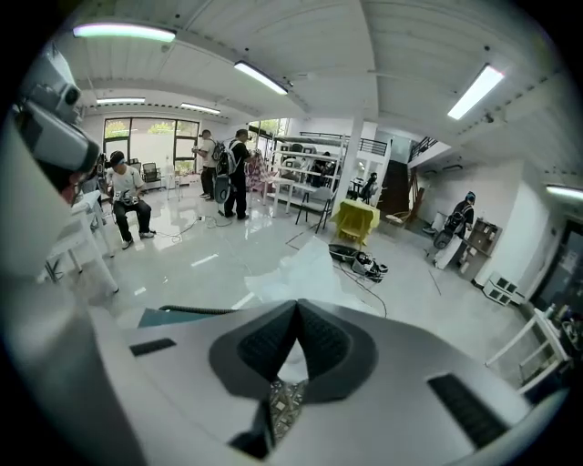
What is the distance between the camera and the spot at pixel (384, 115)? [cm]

Approximately 230.5 centimetres

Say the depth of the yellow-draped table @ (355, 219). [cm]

Approximately 219.8 centimetres

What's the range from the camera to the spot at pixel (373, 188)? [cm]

Approximately 383.8 centimetres

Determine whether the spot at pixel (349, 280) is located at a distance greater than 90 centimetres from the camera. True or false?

True

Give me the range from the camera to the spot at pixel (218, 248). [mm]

Approximately 1561 millimetres

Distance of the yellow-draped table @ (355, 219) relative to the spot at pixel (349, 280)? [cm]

Approximately 113.4 centimetres

